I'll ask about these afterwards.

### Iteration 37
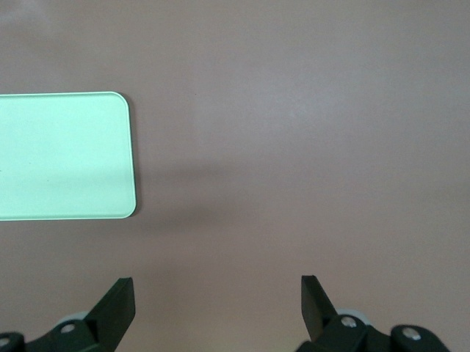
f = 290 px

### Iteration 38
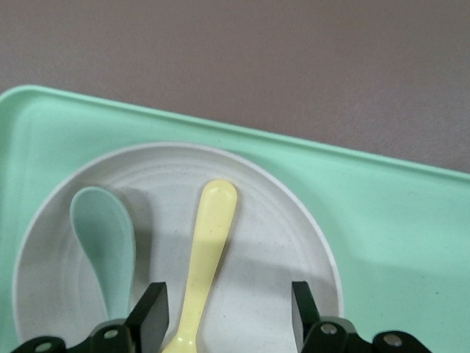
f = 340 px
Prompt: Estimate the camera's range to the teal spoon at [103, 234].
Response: It's 21.0 centimetres away.

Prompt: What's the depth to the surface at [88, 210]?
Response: Maybe 20.6 centimetres.

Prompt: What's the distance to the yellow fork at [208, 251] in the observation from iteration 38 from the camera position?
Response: 21.4 centimetres from the camera.

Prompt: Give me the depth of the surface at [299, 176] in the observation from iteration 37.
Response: Depth: 60.2 centimetres.

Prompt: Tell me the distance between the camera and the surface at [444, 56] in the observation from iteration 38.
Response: Depth: 20.1 centimetres.

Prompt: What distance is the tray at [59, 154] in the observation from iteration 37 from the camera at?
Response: About 59.6 centimetres from the camera.

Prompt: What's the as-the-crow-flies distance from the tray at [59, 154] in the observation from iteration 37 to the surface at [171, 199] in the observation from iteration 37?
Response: About 25.2 centimetres.

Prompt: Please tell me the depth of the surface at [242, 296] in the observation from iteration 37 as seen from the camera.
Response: Somewhere near 64.9 centimetres.

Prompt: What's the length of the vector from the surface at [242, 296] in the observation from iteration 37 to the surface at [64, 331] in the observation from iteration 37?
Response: That's roughly 59.5 centimetres.

